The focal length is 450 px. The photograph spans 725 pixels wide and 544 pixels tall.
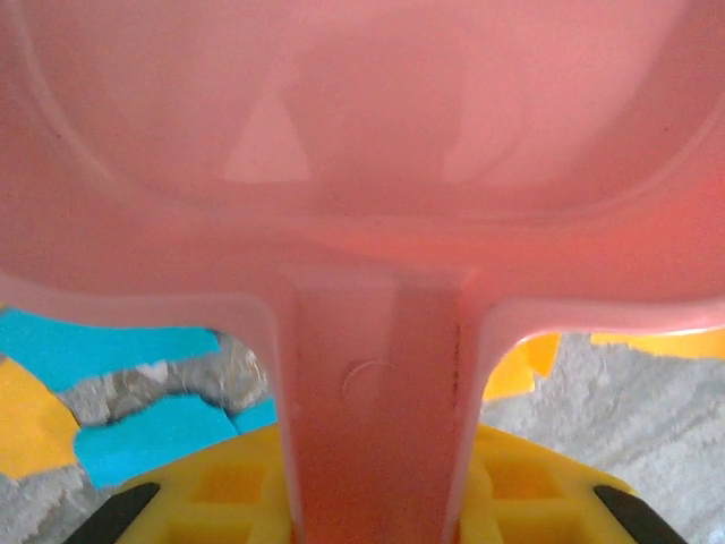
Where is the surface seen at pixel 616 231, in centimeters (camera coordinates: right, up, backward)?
(4.0, 0.7, -7.0)

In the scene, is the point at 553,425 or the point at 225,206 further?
the point at 553,425

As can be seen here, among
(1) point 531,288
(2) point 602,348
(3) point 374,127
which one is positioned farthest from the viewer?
(2) point 602,348

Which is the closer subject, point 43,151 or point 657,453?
point 43,151

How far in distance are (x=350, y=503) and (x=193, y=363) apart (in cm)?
11.7

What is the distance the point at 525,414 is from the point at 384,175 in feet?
0.416

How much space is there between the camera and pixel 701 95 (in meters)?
0.071

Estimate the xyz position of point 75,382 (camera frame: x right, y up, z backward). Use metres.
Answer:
(-0.109, -0.041, -0.164)

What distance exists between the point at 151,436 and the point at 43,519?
7.8cm

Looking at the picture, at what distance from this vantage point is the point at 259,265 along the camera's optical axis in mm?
61

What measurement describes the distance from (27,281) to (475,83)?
0.236 feet

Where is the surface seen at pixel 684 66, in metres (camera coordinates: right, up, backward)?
(0.052, 0.034, -0.072)

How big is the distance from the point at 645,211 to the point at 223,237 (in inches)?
2.68

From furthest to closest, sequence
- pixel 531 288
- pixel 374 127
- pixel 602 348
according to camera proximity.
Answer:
pixel 602 348, pixel 374 127, pixel 531 288

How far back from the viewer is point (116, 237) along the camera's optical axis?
2.72 inches

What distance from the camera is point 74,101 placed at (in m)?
0.074

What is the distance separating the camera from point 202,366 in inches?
6.34

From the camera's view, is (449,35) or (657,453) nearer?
(449,35)

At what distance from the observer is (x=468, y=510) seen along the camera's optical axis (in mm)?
60

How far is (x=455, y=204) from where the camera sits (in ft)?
0.260

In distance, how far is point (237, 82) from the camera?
0.075 meters

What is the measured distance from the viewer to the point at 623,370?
15.9 centimetres

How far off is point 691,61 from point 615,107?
1.2cm
